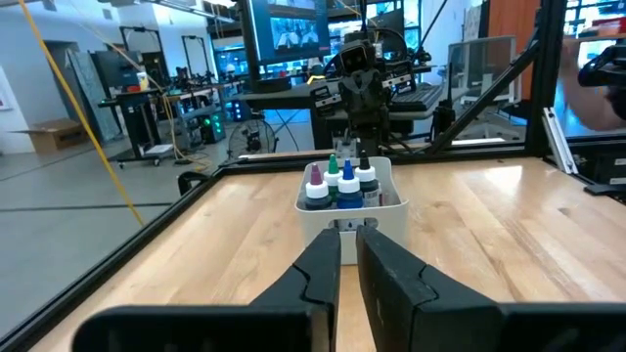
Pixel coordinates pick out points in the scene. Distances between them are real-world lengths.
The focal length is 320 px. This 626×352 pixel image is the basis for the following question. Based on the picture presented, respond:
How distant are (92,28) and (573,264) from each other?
19.535ft

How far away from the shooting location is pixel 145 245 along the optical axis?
1.668 ft

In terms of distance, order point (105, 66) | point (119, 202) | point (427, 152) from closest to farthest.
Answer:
point (427, 152), point (119, 202), point (105, 66)

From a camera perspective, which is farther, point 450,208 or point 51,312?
point 450,208

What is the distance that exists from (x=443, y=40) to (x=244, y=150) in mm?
2956

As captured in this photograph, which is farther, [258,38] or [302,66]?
[302,66]

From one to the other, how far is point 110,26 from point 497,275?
19.487 feet

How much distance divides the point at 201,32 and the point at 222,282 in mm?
5560

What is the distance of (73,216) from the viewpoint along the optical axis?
110.06 inches

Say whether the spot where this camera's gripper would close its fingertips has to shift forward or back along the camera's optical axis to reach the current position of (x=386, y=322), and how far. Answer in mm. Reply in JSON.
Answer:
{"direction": "back", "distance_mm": 35}

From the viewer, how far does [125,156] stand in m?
4.143

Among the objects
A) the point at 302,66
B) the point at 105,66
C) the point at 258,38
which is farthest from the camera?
the point at 105,66

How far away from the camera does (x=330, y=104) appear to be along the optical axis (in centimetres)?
57.7

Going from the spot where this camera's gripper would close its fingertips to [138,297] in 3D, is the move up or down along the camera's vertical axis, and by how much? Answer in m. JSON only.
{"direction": "down", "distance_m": 0.127}

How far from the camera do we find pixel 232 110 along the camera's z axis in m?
4.785

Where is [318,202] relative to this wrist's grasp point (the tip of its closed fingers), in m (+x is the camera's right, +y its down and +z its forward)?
(-0.006, 0.009, 0.275)

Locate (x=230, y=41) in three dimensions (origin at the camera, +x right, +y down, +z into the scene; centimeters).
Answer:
(-132.4, -215.4, 492.0)

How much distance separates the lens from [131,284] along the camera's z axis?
41.6 cm

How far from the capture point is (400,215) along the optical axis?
369 millimetres

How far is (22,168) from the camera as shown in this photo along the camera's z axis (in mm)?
4629

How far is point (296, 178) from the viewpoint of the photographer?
739 mm

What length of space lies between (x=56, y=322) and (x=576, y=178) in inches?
32.21

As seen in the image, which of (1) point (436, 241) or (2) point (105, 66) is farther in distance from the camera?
(2) point (105, 66)

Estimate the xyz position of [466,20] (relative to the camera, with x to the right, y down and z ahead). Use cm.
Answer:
(190.5, -201.7, 396.7)

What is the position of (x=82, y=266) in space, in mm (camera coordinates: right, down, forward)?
(-1475, 551, 1988)

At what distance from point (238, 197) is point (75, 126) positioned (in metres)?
6.004

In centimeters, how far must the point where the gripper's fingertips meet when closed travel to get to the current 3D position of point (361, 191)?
30.4
